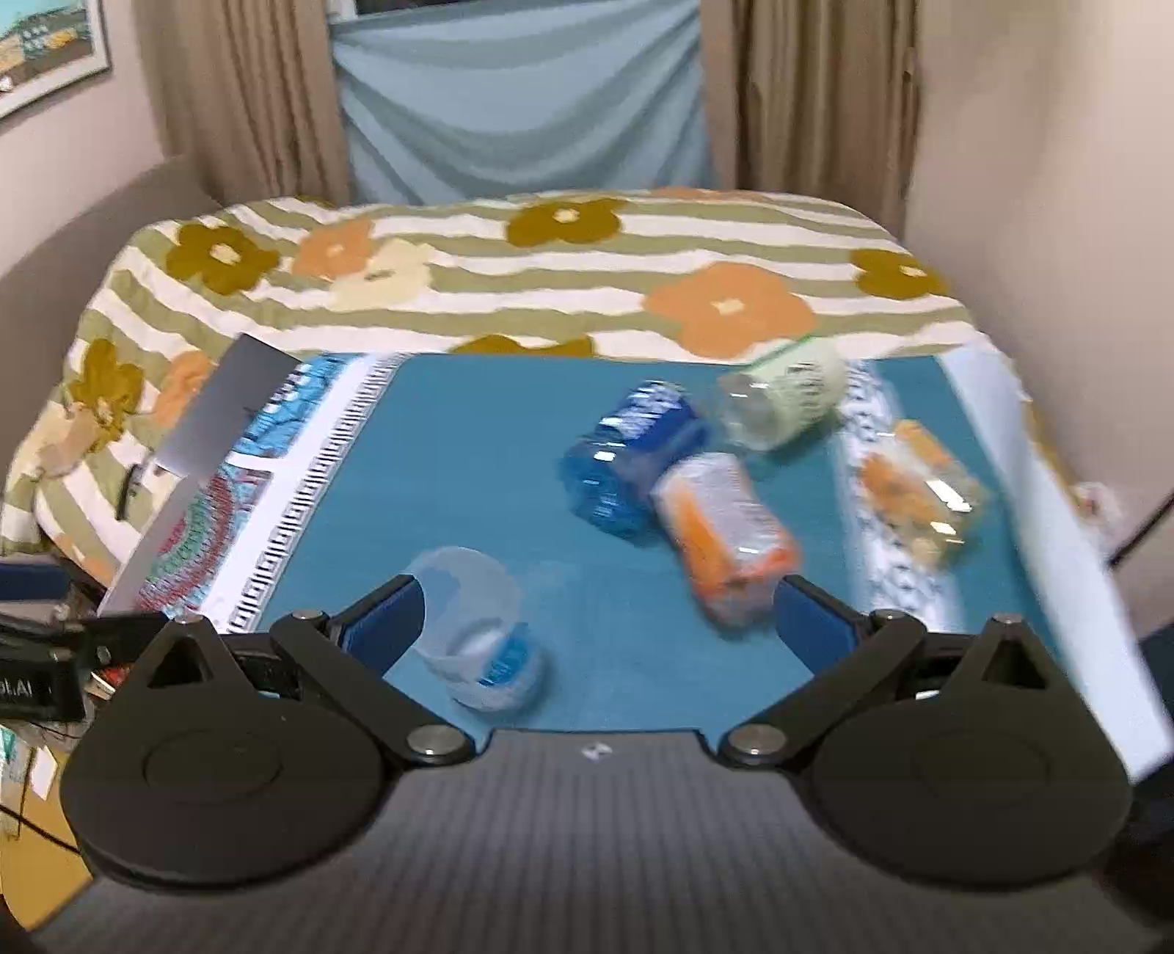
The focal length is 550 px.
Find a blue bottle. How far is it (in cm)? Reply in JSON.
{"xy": [635, 459], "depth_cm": 31.2}
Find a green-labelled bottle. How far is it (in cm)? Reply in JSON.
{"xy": [781, 392], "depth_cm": 34.8}
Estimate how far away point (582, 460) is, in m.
0.320
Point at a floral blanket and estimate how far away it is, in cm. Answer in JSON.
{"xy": [513, 293], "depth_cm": 93.5}
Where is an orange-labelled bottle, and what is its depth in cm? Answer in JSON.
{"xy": [723, 532], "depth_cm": 27.5}
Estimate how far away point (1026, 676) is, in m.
0.063
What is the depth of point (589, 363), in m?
0.482
